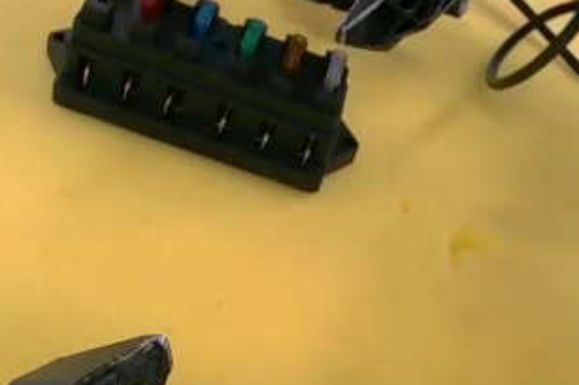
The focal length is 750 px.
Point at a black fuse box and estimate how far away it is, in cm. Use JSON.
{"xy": [170, 72], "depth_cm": 24.2}
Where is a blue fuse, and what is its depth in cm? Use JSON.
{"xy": [208, 10], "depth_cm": 24.7}
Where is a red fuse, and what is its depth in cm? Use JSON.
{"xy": [153, 0], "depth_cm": 24.1}
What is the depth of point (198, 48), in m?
0.242
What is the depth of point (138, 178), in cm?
24.3
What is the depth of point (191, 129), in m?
0.250
